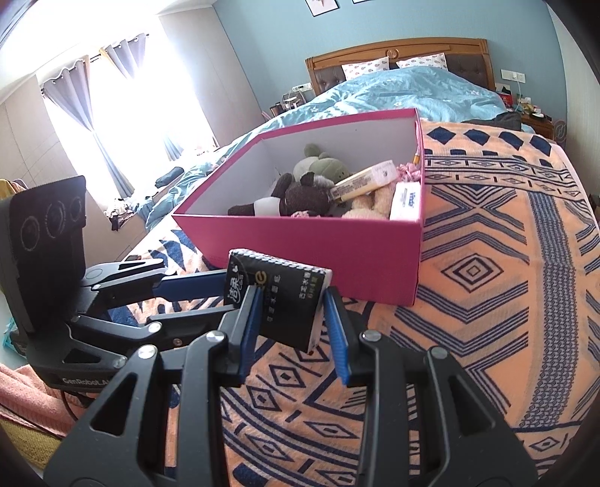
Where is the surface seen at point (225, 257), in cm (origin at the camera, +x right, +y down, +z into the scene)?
(-8.2, 2.9, 28.3)

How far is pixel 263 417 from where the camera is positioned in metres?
0.15

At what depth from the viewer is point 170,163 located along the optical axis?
7.326 ft

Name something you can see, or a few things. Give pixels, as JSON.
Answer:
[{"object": "orange-and-navy patterned blanket", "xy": [488, 300]}]

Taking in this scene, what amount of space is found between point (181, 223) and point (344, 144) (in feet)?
0.90

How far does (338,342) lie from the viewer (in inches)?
3.11

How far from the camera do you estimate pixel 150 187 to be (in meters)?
2.10

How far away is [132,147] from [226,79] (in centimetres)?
131.9

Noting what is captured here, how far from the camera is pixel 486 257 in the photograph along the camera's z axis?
174 mm

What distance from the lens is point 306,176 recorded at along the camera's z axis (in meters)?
0.27

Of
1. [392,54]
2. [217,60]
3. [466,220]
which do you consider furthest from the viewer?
[217,60]

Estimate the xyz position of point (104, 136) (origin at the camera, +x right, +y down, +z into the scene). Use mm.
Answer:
(-1853, -979, 1572)

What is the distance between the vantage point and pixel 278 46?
1895mm

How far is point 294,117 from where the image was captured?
4.388 ft

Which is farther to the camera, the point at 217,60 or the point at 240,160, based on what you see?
the point at 217,60

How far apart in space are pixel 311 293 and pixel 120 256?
7.429 feet

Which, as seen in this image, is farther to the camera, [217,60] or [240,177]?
[217,60]

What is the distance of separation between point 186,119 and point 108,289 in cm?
265.0
